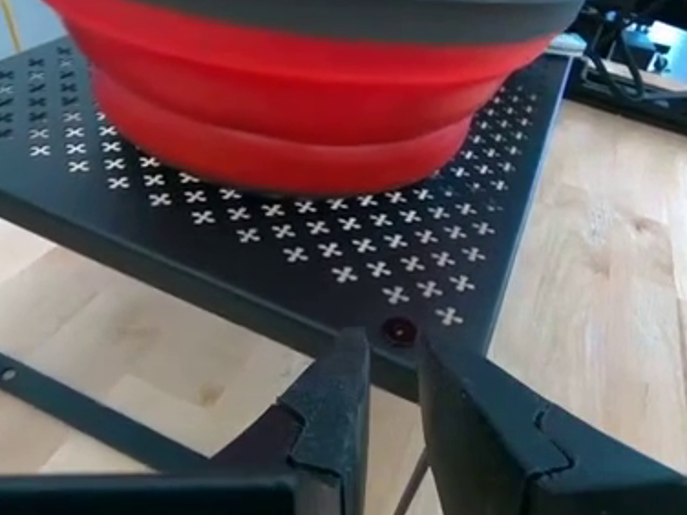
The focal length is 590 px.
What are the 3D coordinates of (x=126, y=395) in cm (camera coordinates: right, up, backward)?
(-10.5, -6.6, -28.4)

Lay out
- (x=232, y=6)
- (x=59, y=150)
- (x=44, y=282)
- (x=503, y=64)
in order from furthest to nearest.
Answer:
(x=44, y=282), (x=59, y=150), (x=503, y=64), (x=232, y=6)

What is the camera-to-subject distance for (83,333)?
1.010 feet

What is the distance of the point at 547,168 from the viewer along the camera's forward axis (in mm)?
524

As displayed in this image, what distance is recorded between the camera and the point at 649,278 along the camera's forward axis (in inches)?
16.66

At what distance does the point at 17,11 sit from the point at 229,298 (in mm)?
2961

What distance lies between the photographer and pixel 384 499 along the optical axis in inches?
10.40

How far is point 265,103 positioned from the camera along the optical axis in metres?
0.147

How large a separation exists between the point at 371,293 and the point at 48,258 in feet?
0.837

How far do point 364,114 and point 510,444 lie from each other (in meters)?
0.105

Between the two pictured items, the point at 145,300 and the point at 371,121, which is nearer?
the point at 371,121

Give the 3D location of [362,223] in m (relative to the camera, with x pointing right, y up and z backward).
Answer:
(0.006, 0.011, -0.190)

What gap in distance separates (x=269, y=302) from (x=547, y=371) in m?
0.232

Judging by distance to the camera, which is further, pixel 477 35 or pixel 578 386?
pixel 578 386

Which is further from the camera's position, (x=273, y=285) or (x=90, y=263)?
(x=90, y=263)

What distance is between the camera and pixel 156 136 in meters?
0.172

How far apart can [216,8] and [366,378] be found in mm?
85

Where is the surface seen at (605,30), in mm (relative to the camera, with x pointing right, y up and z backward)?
(294, 255, -661)

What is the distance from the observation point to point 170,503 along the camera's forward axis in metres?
0.036

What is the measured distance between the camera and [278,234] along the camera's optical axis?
180 millimetres

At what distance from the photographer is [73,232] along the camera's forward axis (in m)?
0.172

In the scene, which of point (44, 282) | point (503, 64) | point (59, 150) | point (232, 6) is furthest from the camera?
point (44, 282)

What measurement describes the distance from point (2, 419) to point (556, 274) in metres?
0.340
